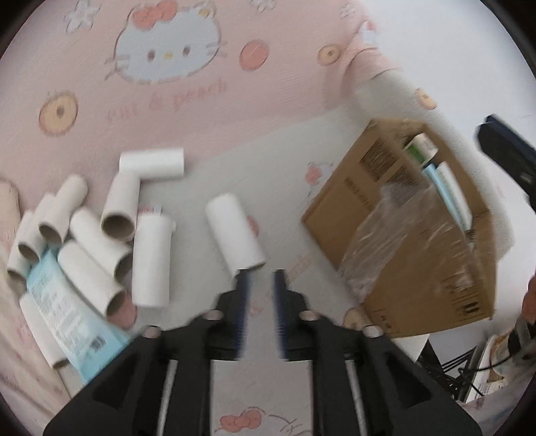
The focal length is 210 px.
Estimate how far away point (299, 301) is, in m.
0.092
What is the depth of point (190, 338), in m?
0.065
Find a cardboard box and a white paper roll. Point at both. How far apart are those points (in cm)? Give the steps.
Cardboard box: pixel (436, 283), depth ≈ 15.2 cm
White paper roll: pixel (239, 246), depth ≈ 23.5 cm
Difference across the image ≈ 21.4 cm
Depth difference = 23.5 − 15.2 = 8.3 cm
Total distance = √(difference across the image² + depth difference²) = √(21.4² + 8.3²) = 23.0 cm
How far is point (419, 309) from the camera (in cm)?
17.8
